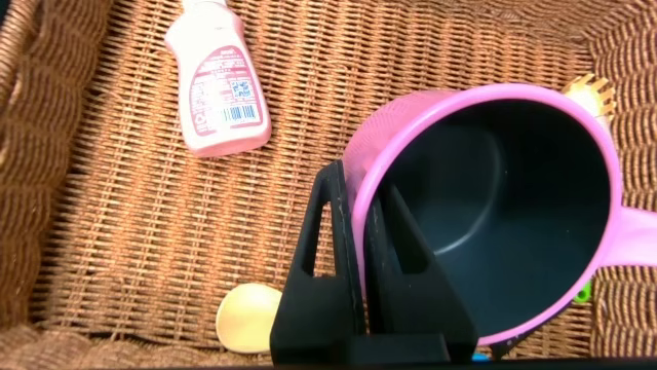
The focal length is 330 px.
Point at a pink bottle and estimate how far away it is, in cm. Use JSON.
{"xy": [222, 104], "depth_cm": 20.1}
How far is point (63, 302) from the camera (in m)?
0.199
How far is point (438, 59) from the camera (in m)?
0.265
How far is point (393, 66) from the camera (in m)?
0.258
